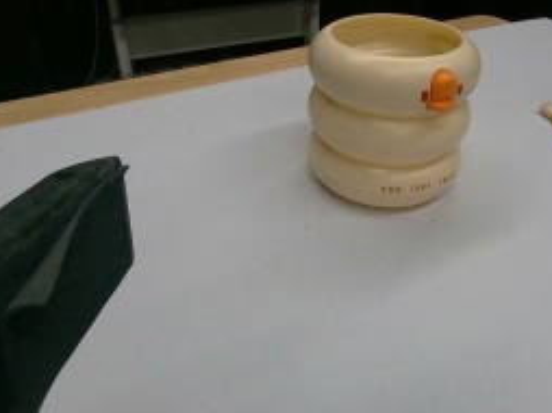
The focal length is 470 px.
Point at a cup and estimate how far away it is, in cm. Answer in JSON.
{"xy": [392, 109], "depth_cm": 25.5}
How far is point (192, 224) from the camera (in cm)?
28.4
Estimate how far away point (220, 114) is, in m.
0.41
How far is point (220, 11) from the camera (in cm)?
174.4
